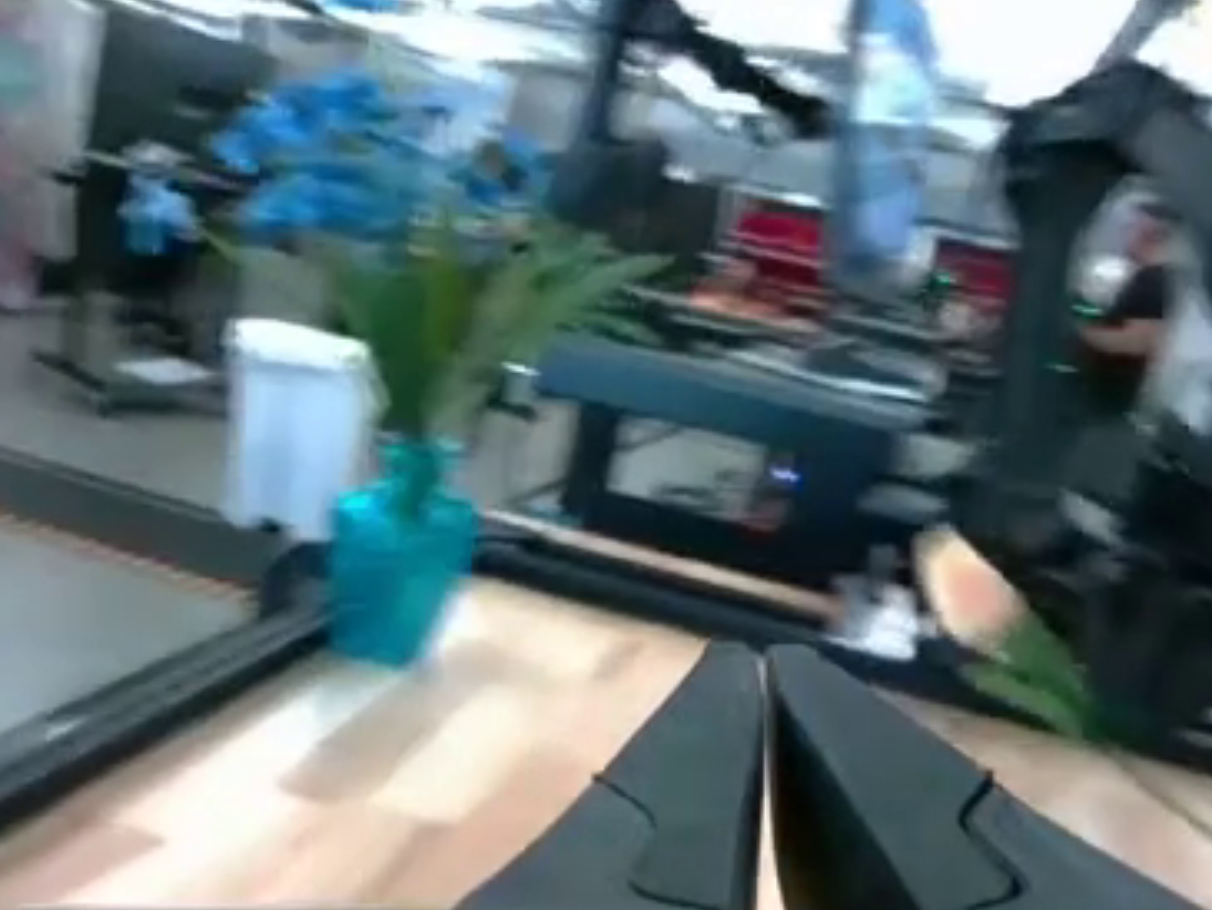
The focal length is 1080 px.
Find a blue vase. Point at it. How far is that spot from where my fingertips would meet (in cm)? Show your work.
Where the fingertips would meet: at (766, 689), depth ≈ 11.0 cm
Blue vase: at (403, 519), depth ≈ 60.1 cm
Forward = object depth − fingertip depth = 60.1 − 11.0 = 49.1 cm
Right of the fingertips ≈ -15.7 cm
Down from the fingertips ≈ -0.9 cm
Straight-line distance = √(forward² + right² + down²) = √(49.1² + (-15.7)² + (-0.9)²) = 51.6 cm
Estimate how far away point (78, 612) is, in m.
2.54
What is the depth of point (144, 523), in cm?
322.0
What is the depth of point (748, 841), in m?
0.07
